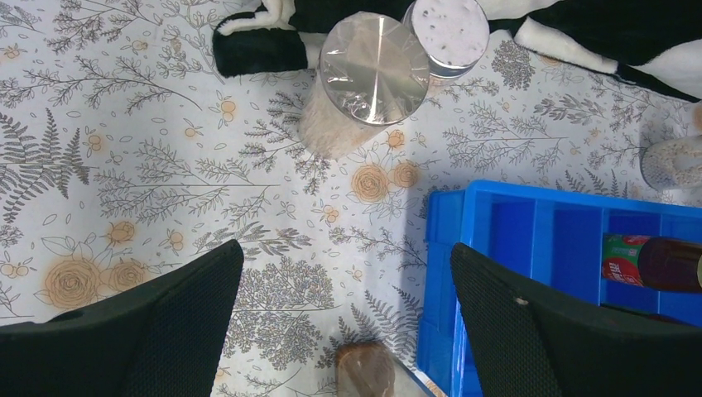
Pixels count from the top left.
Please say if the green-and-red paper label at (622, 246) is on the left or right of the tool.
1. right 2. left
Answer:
1.
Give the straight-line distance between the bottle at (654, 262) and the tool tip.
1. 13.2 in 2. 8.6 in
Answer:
1.
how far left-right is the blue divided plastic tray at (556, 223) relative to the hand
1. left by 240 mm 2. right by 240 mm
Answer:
2.
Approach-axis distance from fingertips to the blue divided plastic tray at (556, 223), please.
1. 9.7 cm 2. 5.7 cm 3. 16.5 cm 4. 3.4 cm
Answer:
3.
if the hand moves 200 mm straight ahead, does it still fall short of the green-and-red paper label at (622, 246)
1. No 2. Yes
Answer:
1.
